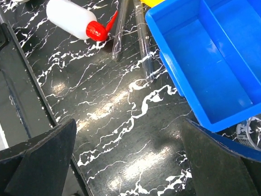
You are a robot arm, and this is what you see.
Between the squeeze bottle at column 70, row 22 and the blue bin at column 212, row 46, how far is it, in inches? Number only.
10.7
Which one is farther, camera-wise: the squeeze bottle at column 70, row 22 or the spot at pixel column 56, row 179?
squeeze bottle at column 70, row 22
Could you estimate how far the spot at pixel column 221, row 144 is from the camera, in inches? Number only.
3.5
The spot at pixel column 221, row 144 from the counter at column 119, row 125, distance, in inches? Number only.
10.4
